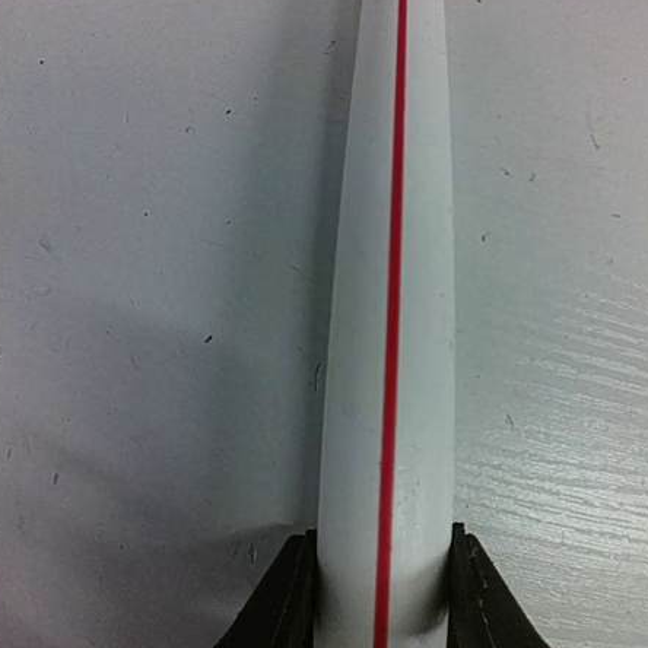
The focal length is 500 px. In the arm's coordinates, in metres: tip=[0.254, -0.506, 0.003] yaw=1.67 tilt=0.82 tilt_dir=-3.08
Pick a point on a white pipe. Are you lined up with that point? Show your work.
White pipe: at (351, 473)
Going straight down, the gripper lands at: (386, 549)
Error right in the picture: about -0.007 m
Error up in the picture: about 0.017 m
Picture right, in the arm's axes = (cos(yaw), sin(yaw)) = (cos(1.67), sin(1.67)) = (-0.099, 0.995)
Picture up, in the arm's axes = (-sin(yaw), cos(yaw)) = (-0.995, -0.099)
Move = error right * picture right + error up * picture up = -0.007 * (-0.099, 0.995) + 0.017 * (-0.995, -0.099) = (-0.016, -0.009) m
Goal = tip + move = (0.254, -0.506) + (-0.016, -0.009) = (0.238, -0.515) m
Distance to move = sqrt((-0.016)^2 + (-0.009)^2) = 0.018 m
Lined up (within 0.02 m)? 0.018 < 0.02, so yes
